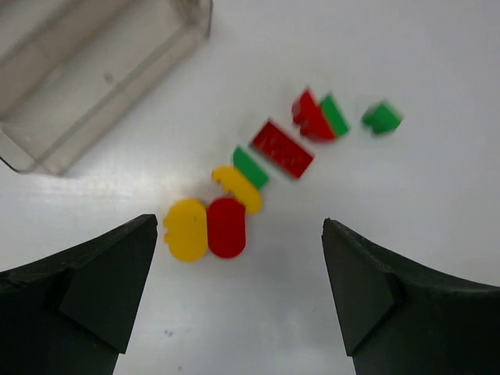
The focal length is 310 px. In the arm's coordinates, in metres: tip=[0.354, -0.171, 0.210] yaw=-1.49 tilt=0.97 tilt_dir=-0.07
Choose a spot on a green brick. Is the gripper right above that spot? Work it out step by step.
Green brick: at (337, 123)
Going straight down, the gripper lands at: (211, 218)
Error right in the picture ~ 0.134 m
Error up in the picture ~ 0.103 m
Picture right, in the arm's axes = (cos(yaw), sin(yaw)) = (cos(-1.49), sin(-1.49)) = (0.081, -0.997)
Picture up, in the arm's axes = (-sin(yaw), cos(yaw)) = (0.997, 0.081)
Move = error right * picture right + error up * picture up = 0.134 * (0.081, -0.997) + 0.103 * (0.997, 0.081) = (0.114, -0.125) m
Goal = tip + move = (0.354, -0.171) + (0.114, -0.125) = (0.468, -0.296) m
Length of the move = sqrt(0.114**2 + (-0.125)**2) = 0.169 m
Lined up (within 0.02 m)? 0.169 >= 0.02, so no
